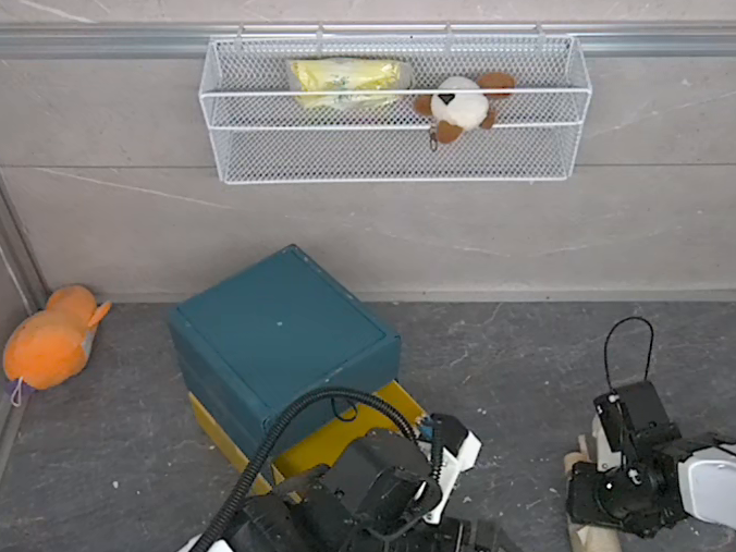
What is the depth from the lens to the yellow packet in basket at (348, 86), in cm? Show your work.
Real size ≈ 12.7 cm
Opposite edges: (290, 86), (406, 86)
Size in the image = 406 − 290 = 116 px
Focal length ≈ 790 px
Depth = focal length × real size / size in the image = 790 × 12.7 / 116 = 86.5 cm
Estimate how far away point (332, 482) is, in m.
0.580
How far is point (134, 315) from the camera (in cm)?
121.4
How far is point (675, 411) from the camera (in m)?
1.089
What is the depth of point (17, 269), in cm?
118.7
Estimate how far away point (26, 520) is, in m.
0.994
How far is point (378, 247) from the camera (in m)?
1.193
